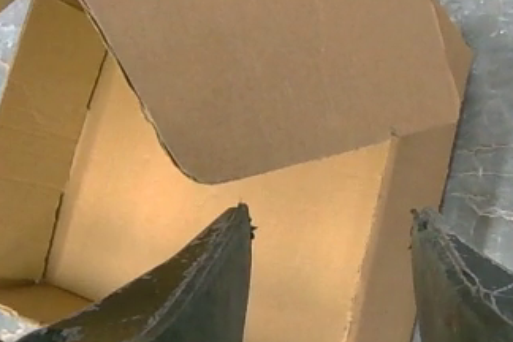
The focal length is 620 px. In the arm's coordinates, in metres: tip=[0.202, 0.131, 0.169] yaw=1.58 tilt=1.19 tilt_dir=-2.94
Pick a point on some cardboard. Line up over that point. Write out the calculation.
Cardboard: at (201, 72)
Going straight down, the gripper lands at: (477, 266)
Error right in the picture: about -0.023 m
Error up in the picture: about 0.034 m
Picture right, in the arm's axes = (cos(yaw), sin(yaw)) = (cos(1.58), sin(1.58)) = (-0.009, 1.000)
Picture up, in the arm's axes = (-sin(yaw), cos(yaw)) = (-1.000, -0.009)
Move = error right * picture right + error up * picture up = -0.023 * (-0.009, 1.000) + 0.034 * (-1.000, -0.009) = (-0.034, -0.023) m
Goal = tip + move = (0.202, 0.131) + (-0.034, -0.023) = (0.168, 0.108) m
Length of the move = sqrt((-0.034)^2 + (-0.023)^2) = 0.041 m
Lined up already (within 0.02 m)? 0.041 >= 0.02, so no
